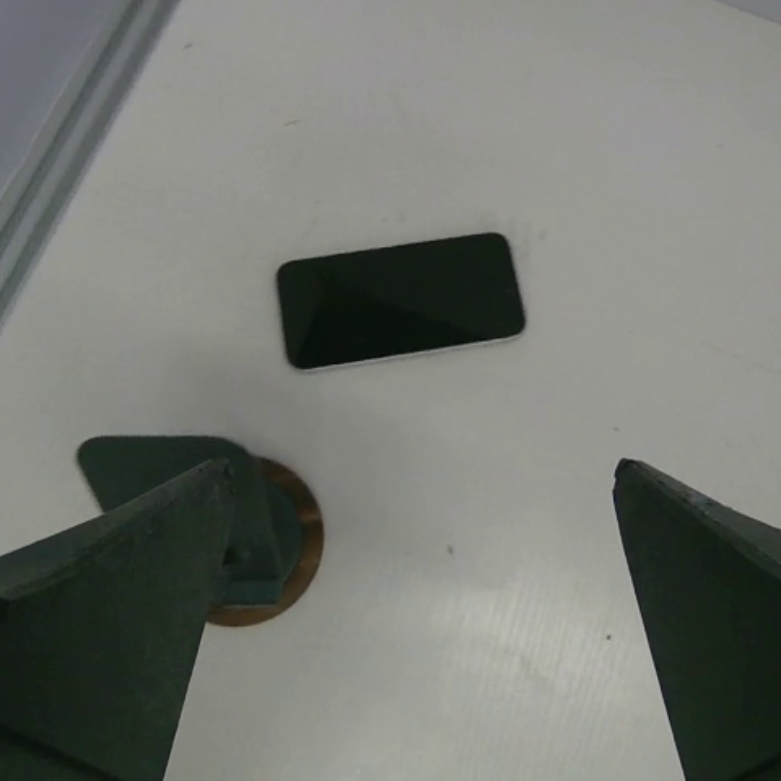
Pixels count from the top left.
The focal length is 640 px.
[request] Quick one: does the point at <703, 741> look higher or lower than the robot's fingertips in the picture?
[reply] lower
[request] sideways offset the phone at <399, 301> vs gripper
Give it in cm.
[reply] 1.7cm left
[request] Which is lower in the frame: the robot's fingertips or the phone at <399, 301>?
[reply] the robot's fingertips
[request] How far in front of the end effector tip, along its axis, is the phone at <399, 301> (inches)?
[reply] 8.2in
